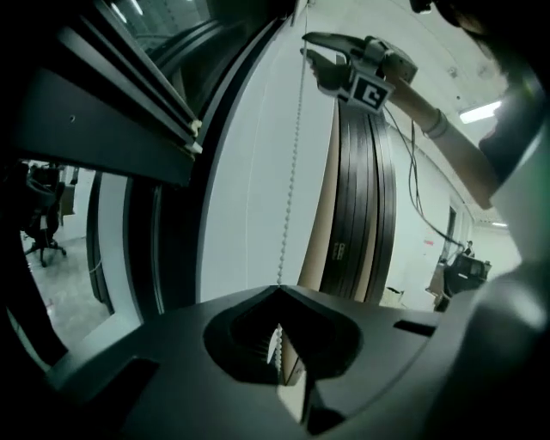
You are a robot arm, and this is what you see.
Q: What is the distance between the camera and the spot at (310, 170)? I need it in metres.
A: Around 0.295 metres.
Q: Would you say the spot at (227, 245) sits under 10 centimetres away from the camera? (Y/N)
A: N.
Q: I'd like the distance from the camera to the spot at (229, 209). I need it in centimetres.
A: Approximately 27.7 centimetres.
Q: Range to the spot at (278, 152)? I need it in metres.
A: I'd estimate 0.282 metres.
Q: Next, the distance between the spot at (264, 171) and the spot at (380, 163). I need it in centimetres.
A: About 59.7 centimetres.
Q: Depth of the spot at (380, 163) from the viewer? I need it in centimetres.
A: 49.6 centimetres from the camera.
